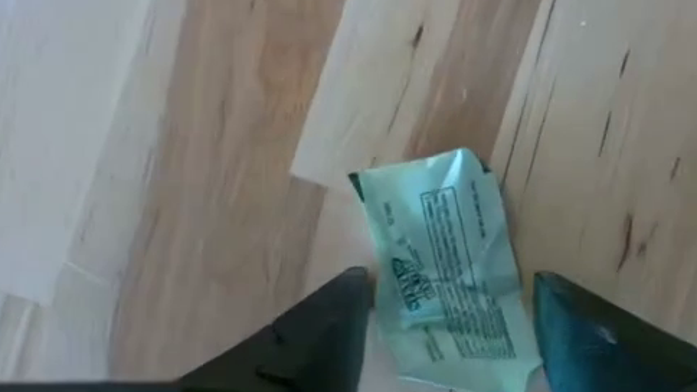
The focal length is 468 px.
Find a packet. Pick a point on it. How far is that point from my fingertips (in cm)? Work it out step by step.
Where the fingertips would meet: pixel (457, 295), depth ≈ 11.0 cm
Packet: pixel (452, 292), depth ≈ 10.8 cm
Ahead = object depth - fingertip depth = 10.8 - 11.0 = -0.2 cm
Right of the fingertips ≈ -0.1 cm
Down from the fingertips ≈ -0.1 cm
Straight-line distance = sqrt(ahead^2 + right^2 + down^2) = sqrt((-0.2)^2 + (-0.1)^2 + (-0.1)^2) = 0.2 cm
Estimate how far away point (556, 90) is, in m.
0.110
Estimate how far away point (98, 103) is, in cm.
10.9
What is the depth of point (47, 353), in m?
0.109
